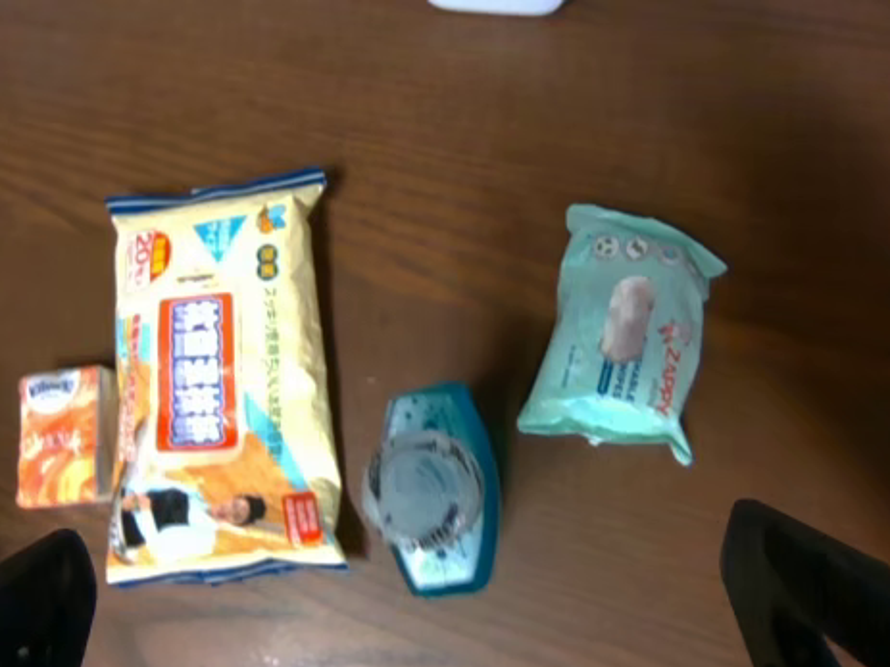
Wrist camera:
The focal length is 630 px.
[request] I need the width of the orange box.
A) 2.1 in B) 4.2 in
[reply] A) 2.1 in
[request] i need the depth for the orange box
A) 13.5 in B) 39.3 in C) 23.0 in
[reply] A) 13.5 in
[request] Length of the straight line joining the orange box at 70,396 and the teal packet at 619,364?
A) 11.4 in B) 24.4 in C) 5.4 in
[reply] A) 11.4 in
